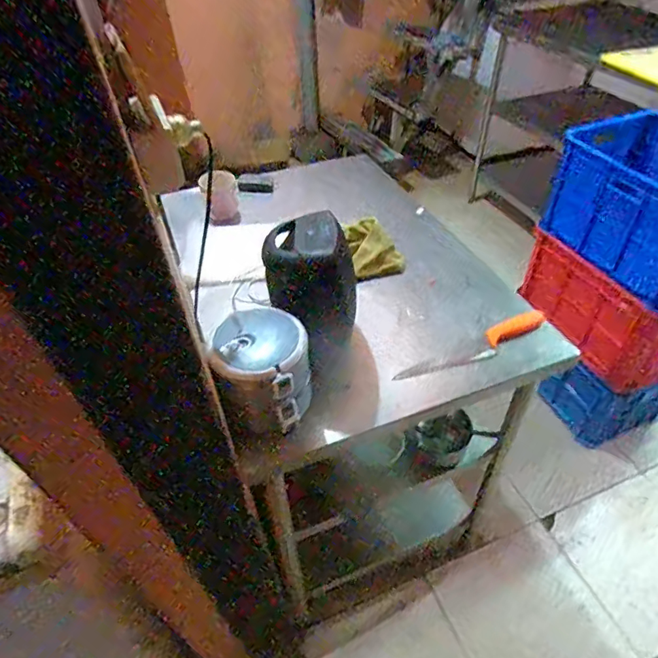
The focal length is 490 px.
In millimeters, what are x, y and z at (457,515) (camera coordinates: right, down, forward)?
(351, 510, 1342)

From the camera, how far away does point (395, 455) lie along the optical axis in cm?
104.0

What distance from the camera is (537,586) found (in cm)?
134.5

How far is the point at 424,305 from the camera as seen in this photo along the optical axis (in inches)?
37.82

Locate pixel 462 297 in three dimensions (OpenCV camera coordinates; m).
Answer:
(0.264, -0.061, 0.968)

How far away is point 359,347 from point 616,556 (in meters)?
1.147

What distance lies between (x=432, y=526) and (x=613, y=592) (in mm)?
562

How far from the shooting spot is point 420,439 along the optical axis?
3.405ft

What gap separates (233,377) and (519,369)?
489 mm

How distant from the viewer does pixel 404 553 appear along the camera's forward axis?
4.375ft

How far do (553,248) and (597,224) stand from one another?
147 millimetres

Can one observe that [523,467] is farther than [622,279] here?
Yes

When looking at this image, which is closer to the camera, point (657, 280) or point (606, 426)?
point (657, 280)

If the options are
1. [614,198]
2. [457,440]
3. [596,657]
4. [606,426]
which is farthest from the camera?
[606,426]

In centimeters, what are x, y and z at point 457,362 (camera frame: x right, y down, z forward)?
(21.8, 5.7, 83.2)

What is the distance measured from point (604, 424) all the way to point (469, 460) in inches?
28.40

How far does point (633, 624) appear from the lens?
1.323m

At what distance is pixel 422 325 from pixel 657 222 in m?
0.859

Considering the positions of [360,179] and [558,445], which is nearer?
[360,179]

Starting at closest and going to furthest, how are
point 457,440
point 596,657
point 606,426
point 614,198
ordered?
point 457,440 → point 596,657 → point 614,198 → point 606,426

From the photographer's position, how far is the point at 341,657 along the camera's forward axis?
1282 mm

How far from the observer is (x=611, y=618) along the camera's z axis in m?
1.294

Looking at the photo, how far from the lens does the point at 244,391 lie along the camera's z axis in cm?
64.5
